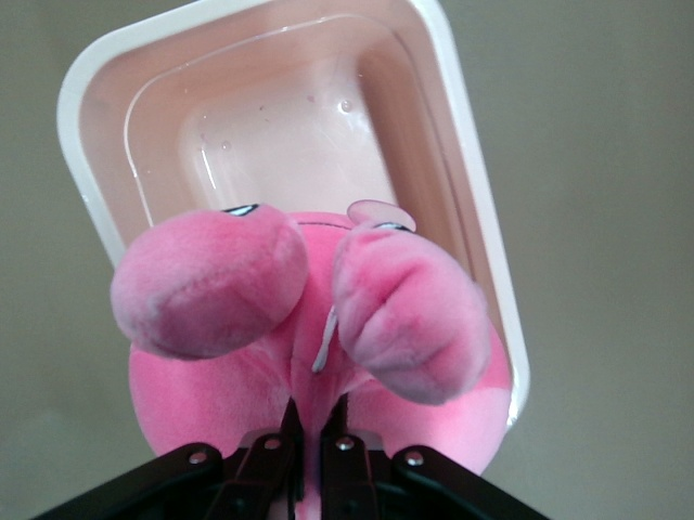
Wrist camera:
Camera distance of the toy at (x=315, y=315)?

13.7 cm

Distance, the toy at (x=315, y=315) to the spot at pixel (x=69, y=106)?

21.3 cm

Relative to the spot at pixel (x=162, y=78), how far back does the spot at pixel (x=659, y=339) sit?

14.7 cm

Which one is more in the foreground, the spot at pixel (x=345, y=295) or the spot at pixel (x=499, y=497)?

The spot at pixel (x=499, y=497)

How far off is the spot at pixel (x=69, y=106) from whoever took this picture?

24.1 cm

